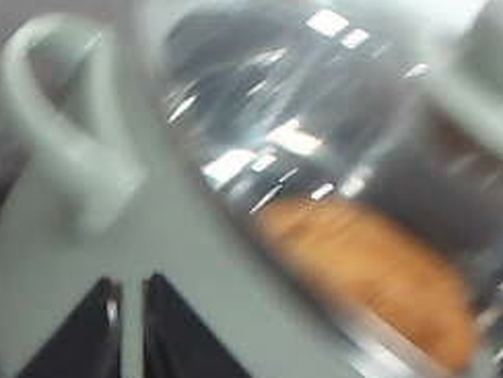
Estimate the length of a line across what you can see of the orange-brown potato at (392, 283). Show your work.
Real size ≈ 8.6 cm
Opposite edges: (270, 203), (479, 341)
Size in pixels = sqrt((479 - 270)^2 + (341 - 203)^2) = 250 px
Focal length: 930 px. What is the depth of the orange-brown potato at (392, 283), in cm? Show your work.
Depth = focal length * real size / size in pixels = 930 * 8.6 / 250 = 32.0 cm
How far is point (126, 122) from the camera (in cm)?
27.6
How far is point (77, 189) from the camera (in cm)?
26.8
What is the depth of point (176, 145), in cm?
25.6
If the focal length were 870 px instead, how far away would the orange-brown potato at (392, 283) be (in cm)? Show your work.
Depth = focal length * real size / size in pixels = 870 * 8.6 / 250 = 29.9 cm
